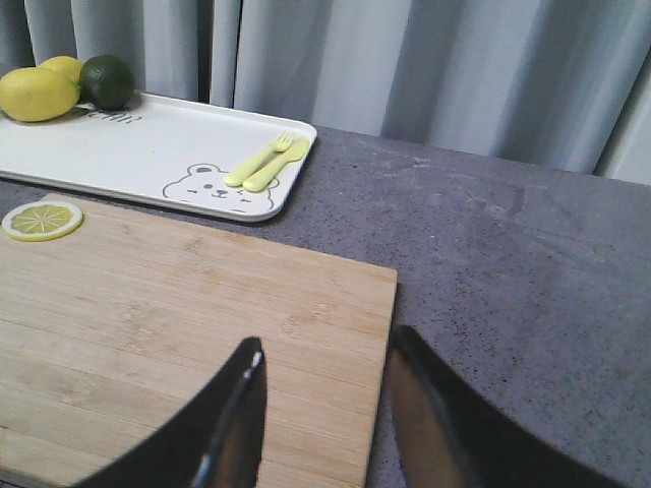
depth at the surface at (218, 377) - 92 millimetres
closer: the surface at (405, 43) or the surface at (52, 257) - The surface at (52, 257)
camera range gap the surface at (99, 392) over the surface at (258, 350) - 188 millimetres
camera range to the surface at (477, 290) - 444 millimetres
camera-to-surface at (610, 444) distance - 322 millimetres
